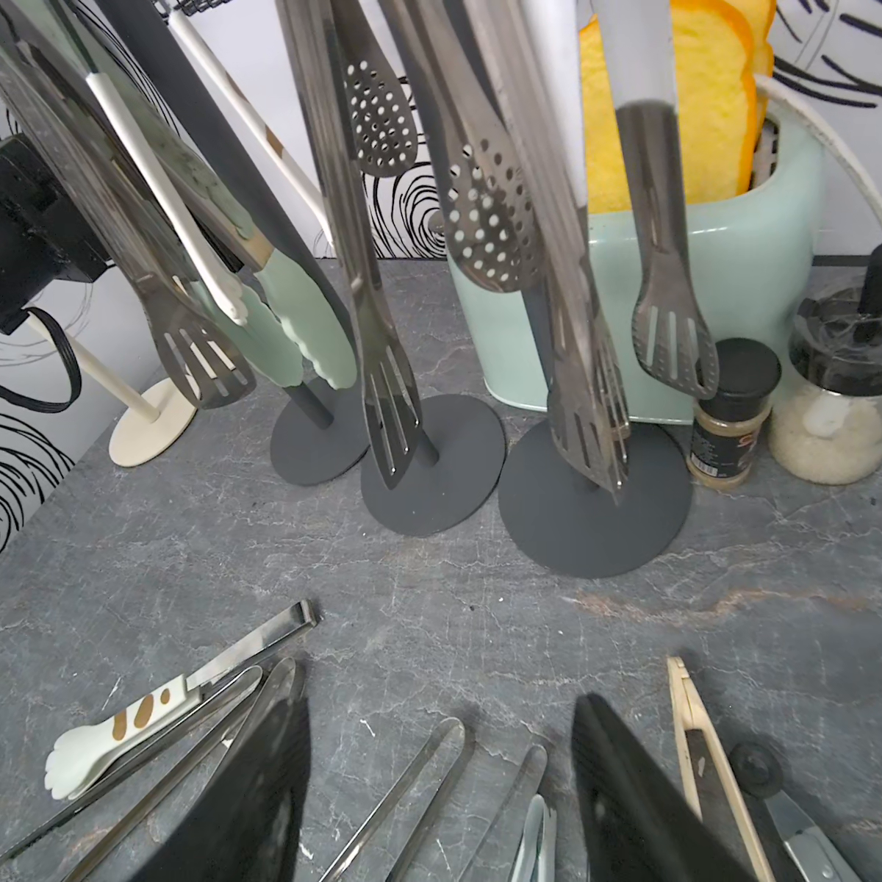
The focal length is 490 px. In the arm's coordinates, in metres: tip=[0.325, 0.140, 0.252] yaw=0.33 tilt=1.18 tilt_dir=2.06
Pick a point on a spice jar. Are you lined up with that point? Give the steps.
Spice jar: pixel (729, 417)
Going straight down, the gripper lands at: (590, 823)
Gap right in the image ≈ 0.118 m
Gap up in the image ≈ 0.169 m
Image right, in the arm's axes = (cos(yaw), sin(yaw)) = (cos(0.33), sin(0.33)) = (0.946, 0.324)
Image up, in the arm's axes = (-sin(yaw), cos(yaw)) = (-0.324, 0.946)
Move = gap right × image right + gap up × image up = 0.118 × (0.946, 0.324) + 0.169 × (-0.324, 0.946) = (0.057, 0.198) m
Target = tip + move = (0.325, 0.140) + (0.057, 0.198) = (0.382, 0.338) m
Distance to move = √(0.057² + 0.198²) = 0.206 m
Lined up (within 0.02 m)? 0.206 ≥ 0.02, so no
